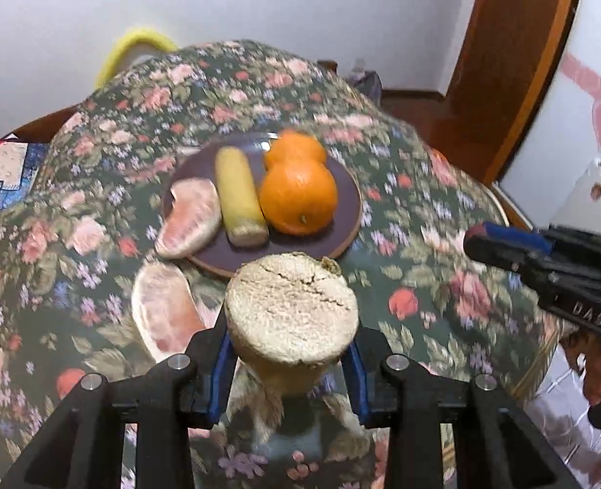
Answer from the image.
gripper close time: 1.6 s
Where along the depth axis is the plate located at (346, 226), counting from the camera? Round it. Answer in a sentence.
That's 11 inches.
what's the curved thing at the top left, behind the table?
It's a yellow curved object, only partly visible.
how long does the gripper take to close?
1.6 s
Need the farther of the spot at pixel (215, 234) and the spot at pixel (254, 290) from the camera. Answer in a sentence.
The spot at pixel (215, 234) is more distant.
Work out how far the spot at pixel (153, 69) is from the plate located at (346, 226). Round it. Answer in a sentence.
The distance is about 21 inches.
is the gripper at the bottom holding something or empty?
holding something
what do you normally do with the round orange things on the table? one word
Eat
